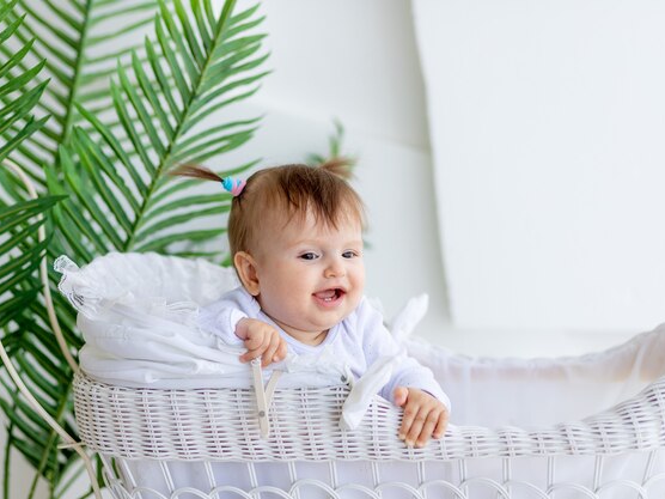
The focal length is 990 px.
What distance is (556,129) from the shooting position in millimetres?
2048

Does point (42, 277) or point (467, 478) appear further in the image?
point (42, 277)

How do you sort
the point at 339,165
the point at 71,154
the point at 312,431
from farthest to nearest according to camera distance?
the point at 71,154 > the point at 339,165 > the point at 312,431

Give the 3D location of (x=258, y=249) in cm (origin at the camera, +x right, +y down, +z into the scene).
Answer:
(-10, 0, 139)

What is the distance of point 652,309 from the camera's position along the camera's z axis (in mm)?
2057

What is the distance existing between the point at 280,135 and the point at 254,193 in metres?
0.80

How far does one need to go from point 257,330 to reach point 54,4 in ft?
3.78

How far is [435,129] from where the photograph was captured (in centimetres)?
209

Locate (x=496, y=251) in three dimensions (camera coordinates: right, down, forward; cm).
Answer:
(35, 1, 213)

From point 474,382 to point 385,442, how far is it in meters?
0.46

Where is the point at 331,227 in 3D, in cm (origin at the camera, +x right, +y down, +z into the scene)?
(0, -3, 137)

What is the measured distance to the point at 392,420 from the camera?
1.20 m

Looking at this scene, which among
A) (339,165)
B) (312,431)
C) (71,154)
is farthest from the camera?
(71,154)

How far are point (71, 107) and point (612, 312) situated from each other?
119 cm

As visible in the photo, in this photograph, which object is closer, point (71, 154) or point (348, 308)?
point (348, 308)

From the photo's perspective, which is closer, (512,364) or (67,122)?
(512,364)

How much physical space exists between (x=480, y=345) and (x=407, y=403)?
1.03m

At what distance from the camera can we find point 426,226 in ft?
7.22

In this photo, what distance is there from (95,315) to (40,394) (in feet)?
3.16

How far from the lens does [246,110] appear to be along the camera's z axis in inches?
85.3

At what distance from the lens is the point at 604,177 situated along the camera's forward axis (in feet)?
6.70

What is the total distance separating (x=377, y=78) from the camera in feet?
7.24

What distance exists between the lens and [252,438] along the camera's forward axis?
122 centimetres
